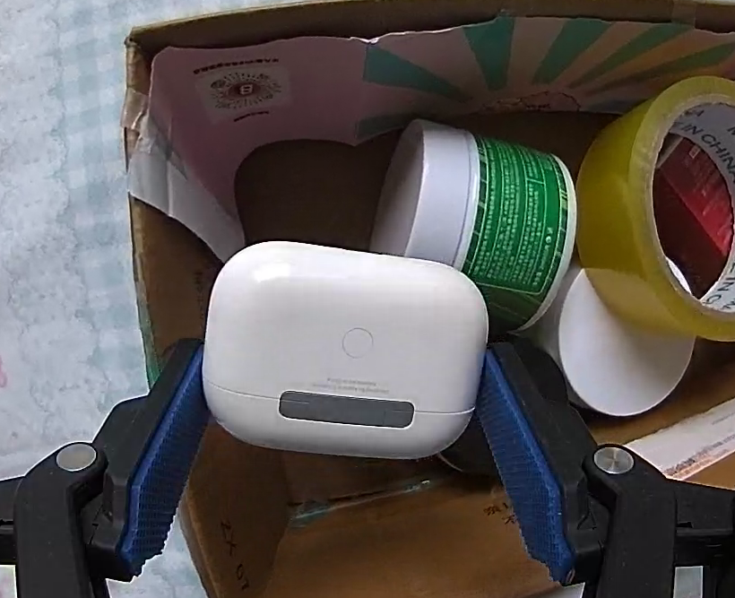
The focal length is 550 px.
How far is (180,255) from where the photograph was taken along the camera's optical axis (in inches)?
5.72

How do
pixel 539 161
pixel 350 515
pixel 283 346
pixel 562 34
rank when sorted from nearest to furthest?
pixel 283 346 → pixel 562 34 → pixel 539 161 → pixel 350 515

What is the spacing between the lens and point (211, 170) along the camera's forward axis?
17.9 centimetres

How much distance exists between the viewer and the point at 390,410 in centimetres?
10.6

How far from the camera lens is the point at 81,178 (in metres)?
0.21

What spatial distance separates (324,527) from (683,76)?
0.755ft

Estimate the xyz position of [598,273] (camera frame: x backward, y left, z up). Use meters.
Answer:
(-0.186, -0.082, 0.007)

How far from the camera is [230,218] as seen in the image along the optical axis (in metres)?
0.20

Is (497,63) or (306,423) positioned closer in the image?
(306,423)

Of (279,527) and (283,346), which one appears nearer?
(283,346)

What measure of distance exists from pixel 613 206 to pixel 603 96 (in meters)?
0.07

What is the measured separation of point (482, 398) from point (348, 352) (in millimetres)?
31

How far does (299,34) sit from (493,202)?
0.08m

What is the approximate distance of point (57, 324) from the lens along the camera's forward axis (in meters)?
0.21

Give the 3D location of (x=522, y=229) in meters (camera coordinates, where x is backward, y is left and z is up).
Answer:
(-0.167, -0.048, 0.021)

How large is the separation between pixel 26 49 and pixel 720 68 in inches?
12.53

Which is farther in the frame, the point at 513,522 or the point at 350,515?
the point at 350,515

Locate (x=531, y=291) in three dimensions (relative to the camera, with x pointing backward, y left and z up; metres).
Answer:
(-0.173, -0.053, 0.001)

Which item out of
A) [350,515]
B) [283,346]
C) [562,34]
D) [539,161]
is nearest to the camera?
[283,346]

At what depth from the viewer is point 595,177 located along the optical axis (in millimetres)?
176

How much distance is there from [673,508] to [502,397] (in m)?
0.04

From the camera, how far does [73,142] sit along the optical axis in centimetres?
21.4

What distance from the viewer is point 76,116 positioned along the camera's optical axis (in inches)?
8.42
